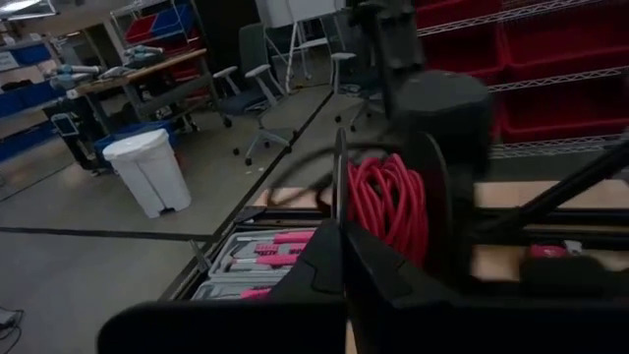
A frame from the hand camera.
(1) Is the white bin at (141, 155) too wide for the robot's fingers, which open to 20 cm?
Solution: Yep.
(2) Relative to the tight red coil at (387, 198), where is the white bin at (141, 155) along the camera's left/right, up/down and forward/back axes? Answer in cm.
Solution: 128.5 cm left, 17.9 cm up, 213.2 cm forward.
